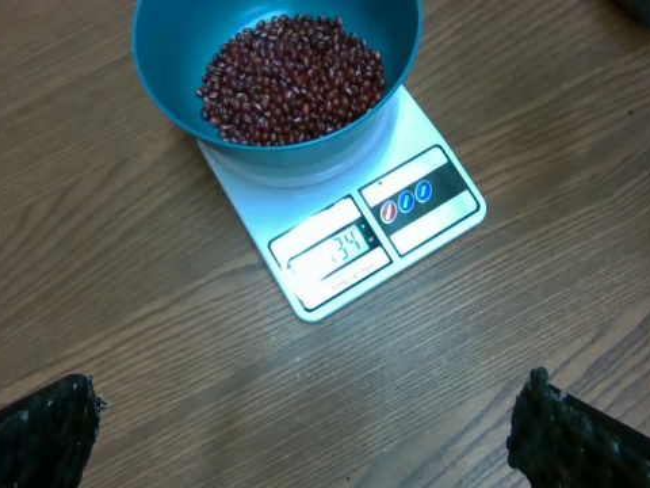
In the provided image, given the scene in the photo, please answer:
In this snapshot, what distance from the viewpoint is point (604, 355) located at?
296 mm

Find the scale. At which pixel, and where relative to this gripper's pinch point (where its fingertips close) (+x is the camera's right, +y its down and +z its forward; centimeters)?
(419, 204), offset (6.9, -6.2, 21.5)

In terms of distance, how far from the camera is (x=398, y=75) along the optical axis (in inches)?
10.31

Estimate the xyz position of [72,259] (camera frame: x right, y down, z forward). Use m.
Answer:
(-0.193, 0.012, 0.329)

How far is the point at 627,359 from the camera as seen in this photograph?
29.5 centimetres

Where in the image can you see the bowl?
(168,94)

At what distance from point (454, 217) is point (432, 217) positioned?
15mm

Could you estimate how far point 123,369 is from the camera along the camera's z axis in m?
0.306

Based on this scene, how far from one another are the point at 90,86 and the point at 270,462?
335 millimetres

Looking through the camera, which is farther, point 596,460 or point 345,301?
point 345,301

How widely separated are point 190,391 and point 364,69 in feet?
0.819

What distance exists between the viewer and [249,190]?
1.025ft

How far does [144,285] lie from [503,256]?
26.1 cm

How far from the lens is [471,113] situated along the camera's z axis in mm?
347

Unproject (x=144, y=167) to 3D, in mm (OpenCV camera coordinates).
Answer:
(-145, -61, 347)

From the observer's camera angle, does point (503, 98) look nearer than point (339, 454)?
No

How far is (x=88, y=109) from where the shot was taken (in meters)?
0.364

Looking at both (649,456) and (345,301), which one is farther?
(345,301)

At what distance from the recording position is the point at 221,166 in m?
0.314
